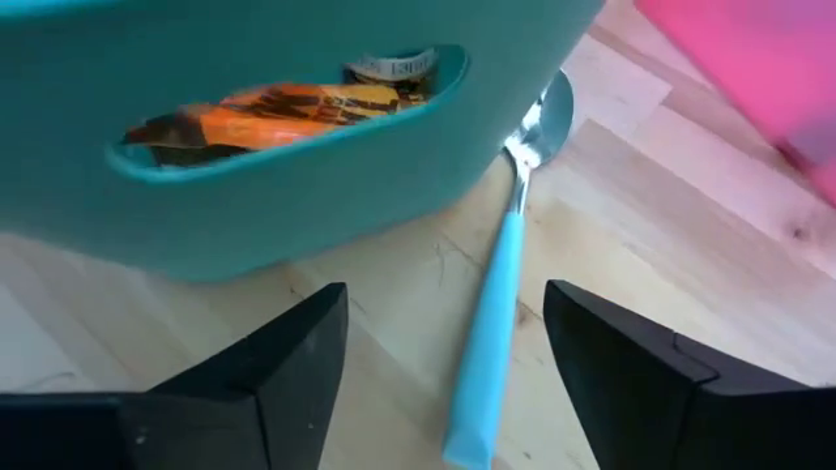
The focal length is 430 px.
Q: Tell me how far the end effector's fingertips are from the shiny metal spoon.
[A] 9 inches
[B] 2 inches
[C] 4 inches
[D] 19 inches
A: [C]
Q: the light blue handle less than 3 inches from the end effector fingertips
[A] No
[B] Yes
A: [B]
